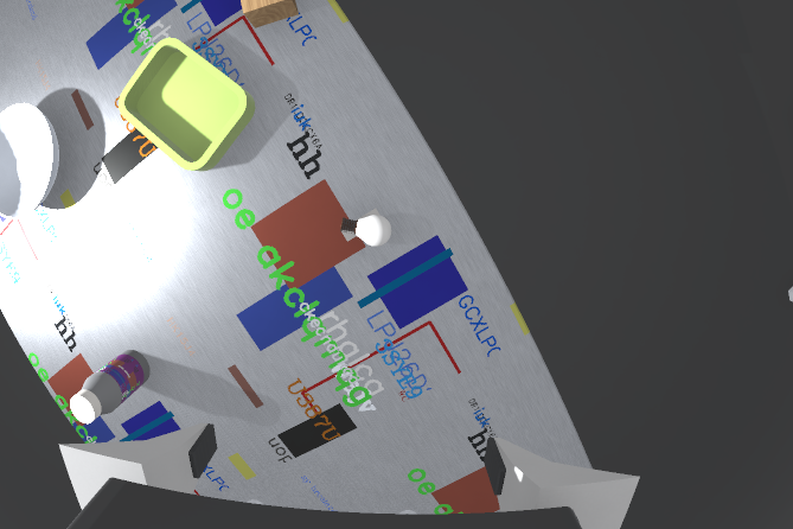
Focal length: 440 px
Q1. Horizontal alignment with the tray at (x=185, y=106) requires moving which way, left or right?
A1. left

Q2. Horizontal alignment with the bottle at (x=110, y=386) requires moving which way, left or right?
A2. left

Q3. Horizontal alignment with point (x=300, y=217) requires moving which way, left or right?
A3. left

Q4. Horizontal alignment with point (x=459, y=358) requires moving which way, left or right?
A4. right

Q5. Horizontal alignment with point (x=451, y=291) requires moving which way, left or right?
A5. right

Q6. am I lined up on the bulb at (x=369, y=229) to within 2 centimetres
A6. No

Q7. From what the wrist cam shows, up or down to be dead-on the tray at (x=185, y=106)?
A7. It's up.

